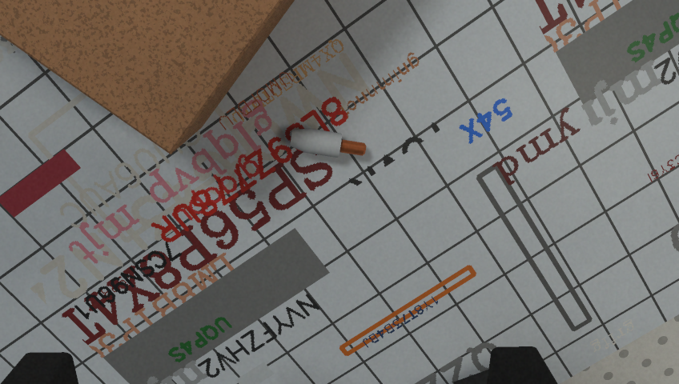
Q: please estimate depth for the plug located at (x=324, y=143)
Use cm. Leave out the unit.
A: 20.7
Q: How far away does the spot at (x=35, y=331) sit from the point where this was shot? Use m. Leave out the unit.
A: 0.236
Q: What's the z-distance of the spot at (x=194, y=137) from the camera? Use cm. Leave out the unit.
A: 21.4
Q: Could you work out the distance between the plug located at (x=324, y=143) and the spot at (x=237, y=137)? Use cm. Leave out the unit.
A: 3.8
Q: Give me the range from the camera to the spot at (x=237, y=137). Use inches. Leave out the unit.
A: 8.5
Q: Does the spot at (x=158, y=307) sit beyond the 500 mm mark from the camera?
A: No.
